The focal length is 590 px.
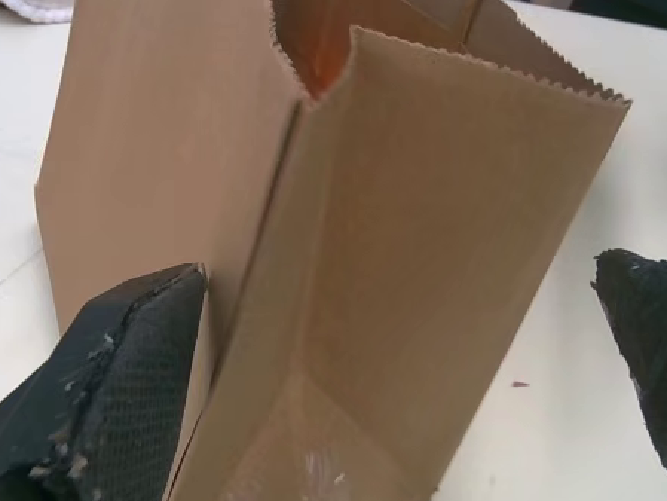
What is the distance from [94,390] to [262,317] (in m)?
0.040

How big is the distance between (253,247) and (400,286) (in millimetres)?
41

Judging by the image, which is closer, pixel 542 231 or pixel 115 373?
pixel 115 373

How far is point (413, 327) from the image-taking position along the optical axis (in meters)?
0.132

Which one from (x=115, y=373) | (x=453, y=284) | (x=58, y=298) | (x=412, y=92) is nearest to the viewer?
(x=115, y=373)

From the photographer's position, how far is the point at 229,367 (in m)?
0.101

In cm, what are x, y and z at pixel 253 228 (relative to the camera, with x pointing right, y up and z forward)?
(-1.2, 0.3, 8.9)

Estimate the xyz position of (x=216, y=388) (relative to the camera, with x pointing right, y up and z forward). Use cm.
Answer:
(-2.0, -2.3, 10.1)

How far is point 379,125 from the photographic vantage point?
93 mm

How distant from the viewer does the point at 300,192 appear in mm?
89

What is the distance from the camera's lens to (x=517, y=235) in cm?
11.4

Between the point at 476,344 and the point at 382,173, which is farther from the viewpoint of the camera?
the point at 476,344

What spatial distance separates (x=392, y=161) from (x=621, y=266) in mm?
41

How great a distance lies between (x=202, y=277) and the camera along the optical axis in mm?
94

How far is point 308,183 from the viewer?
0.090 m

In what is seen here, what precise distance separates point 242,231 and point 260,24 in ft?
0.106

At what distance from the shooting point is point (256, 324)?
0.102m

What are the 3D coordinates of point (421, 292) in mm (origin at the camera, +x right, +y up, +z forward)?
(19, -9, 123)

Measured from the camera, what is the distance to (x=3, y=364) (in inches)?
9.24

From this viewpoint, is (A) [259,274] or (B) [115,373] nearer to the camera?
(B) [115,373]

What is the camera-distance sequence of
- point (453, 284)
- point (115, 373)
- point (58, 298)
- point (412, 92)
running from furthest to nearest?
point (58, 298) → point (453, 284) → point (412, 92) → point (115, 373)

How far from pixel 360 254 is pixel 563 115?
0.147 ft

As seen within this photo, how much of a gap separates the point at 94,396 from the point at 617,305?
3.03 inches
